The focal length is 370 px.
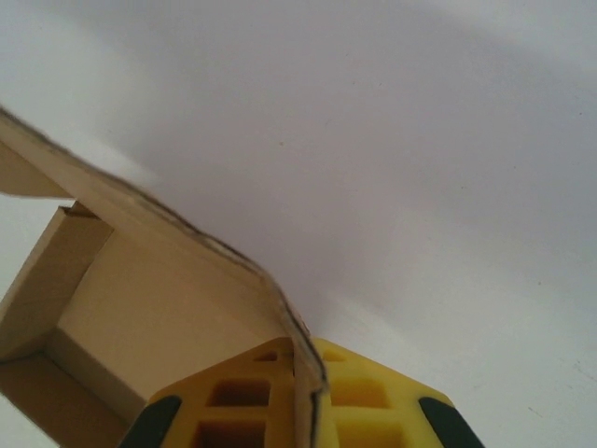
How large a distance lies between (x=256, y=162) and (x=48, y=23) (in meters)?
0.184

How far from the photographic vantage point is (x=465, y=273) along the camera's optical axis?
20.3 cm

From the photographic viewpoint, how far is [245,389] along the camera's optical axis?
0.239 ft

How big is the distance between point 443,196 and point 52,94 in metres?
0.266

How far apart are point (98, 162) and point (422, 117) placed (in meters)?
0.208

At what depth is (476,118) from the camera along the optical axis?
0.208 m

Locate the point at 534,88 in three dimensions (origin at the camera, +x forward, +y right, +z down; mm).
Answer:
(205, 133, -77)

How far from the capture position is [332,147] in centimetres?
21.8

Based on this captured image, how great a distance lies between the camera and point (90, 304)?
0.225 metres

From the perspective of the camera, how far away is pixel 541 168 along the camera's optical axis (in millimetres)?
201

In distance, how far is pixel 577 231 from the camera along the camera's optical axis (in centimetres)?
19.6

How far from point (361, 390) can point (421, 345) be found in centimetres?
14.6

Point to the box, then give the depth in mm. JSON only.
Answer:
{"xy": [149, 317], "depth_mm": 219}

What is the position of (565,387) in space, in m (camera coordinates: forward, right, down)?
(0.192, 0.141, 0.087)

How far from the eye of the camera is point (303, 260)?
8.50 inches

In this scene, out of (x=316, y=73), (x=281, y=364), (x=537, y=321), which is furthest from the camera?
(x=316, y=73)

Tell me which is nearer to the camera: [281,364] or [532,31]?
[281,364]

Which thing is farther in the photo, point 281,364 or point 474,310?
point 474,310
